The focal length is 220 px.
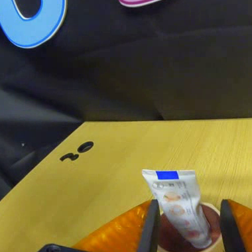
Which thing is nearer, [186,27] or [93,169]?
[186,27]

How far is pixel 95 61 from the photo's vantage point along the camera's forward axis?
0.459 metres

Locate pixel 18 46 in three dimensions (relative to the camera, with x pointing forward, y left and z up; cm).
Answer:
(49.8, 31.3, 23.1)

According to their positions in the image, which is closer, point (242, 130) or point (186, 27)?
point (186, 27)

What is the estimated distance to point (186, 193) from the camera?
0.150 meters

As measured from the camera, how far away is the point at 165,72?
1.347ft

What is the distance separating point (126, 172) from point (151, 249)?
34.5cm

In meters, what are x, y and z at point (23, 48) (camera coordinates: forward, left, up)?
(0.511, 0.304, 0.226)

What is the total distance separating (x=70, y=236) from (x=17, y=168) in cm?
66.0

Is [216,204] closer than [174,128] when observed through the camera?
Yes

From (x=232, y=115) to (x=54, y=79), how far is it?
0.475 meters

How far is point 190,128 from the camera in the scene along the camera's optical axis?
0.485 metres

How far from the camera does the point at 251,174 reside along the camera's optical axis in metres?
0.301

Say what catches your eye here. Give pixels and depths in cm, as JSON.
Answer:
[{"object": "toothpaste", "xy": [180, 208], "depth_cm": 15.6}]

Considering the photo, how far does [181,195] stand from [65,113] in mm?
600

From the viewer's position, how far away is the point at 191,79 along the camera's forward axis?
1.308 ft

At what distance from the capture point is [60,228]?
1.251 feet

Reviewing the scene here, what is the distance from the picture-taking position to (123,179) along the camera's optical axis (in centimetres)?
42.4
